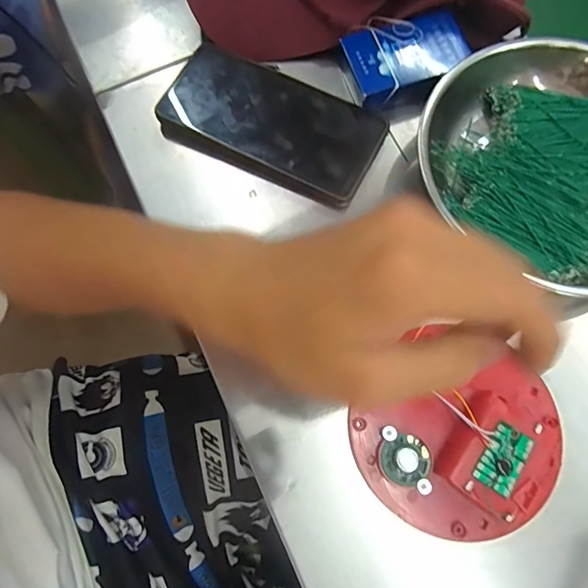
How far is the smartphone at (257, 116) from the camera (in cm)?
33.7
